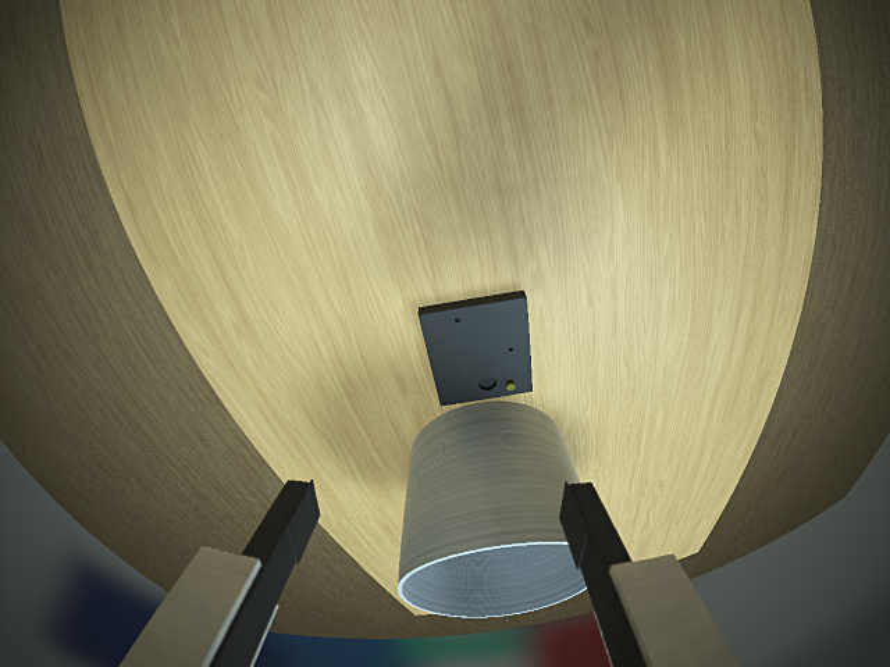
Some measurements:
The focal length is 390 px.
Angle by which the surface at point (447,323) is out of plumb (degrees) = 89°
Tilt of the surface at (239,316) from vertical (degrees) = 90°
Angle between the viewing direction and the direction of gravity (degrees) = 32°
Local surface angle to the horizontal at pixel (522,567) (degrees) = 88°
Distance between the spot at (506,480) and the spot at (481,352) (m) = 0.12 meters
